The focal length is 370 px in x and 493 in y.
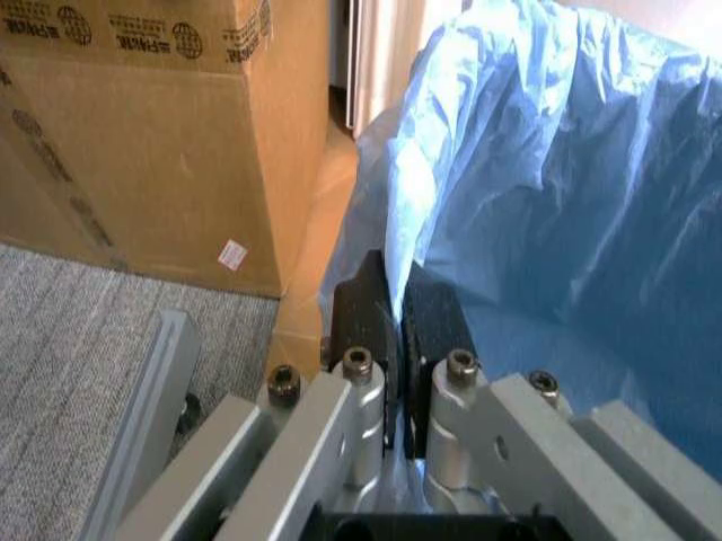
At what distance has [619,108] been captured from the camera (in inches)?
6.34

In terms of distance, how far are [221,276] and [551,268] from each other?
0.463 m

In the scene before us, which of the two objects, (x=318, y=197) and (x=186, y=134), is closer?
(x=186, y=134)

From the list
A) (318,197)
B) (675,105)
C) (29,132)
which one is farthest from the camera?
(318,197)

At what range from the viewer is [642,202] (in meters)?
0.187

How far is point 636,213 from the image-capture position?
0.627ft

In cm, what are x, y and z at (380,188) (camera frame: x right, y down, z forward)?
(0.8, -2.3, 13.2)

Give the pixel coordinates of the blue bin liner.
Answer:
(564, 145)

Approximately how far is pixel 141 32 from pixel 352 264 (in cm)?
31.1

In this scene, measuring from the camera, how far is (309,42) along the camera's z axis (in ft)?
1.700

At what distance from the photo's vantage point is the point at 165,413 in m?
0.425

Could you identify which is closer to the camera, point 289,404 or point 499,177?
point 289,404

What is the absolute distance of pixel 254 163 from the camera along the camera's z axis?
0.408 metres

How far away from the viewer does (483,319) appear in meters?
0.246

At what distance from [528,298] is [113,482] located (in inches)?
16.36

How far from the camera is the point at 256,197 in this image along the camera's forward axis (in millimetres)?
439

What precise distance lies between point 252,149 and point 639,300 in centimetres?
35.4

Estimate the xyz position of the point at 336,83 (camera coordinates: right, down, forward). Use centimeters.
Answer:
(-5.0, -31.2, 80.2)
